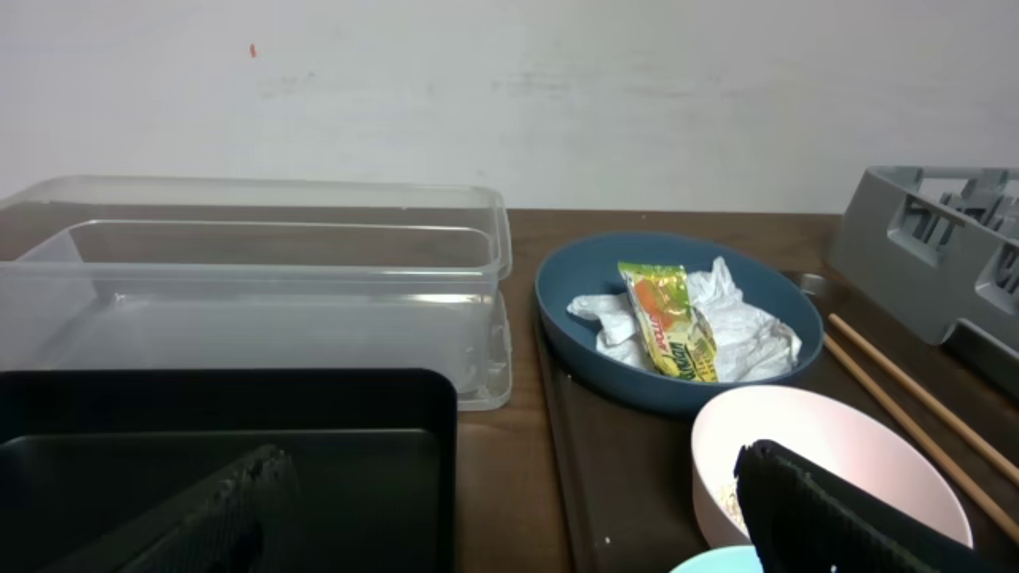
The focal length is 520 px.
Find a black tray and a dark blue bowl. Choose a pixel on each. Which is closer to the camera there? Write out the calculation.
Black tray: pixel (115, 436), depth ≈ 30.1 cm
Dark blue bowl: pixel (578, 271), depth ≈ 43.9 cm
Depths: 30.1 < 43.9
Closer: black tray
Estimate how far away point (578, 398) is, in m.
0.35
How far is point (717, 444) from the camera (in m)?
0.29
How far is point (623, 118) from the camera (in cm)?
57.5
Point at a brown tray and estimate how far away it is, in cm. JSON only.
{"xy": [621, 444], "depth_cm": 31.6}
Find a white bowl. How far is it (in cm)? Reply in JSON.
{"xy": [784, 414], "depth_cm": 29.3}
